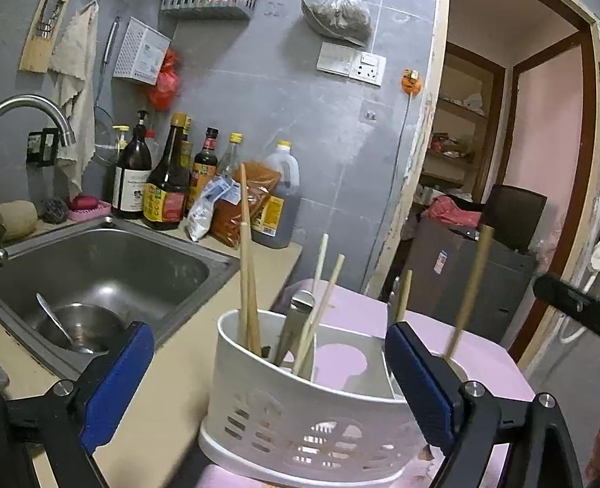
- From this vantage point, how far off is point (86, 200)? Reply in plain English.
- Somewhere near 56.1 cm.
- Point (507, 168) — depth? Reply in plain English.
- 156.9 cm.
- I'm wondering how far point (268, 85) is from point (43, 91). Reply in plain English.
- Roughly 55.5 cm.
- If I'm looking through this camera, how far away is point (268, 204)? Reply in plain English.
- Somewhere near 68.8 cm.
- How far off is point (340, 460) from whoever took this picture? Reply in plain English.
- Somewhere near 17.4 cm.
- Q: distance between point (86, 200) and point (507, 168)? Reply in plain English.
- The distance is about 214.9 cm.
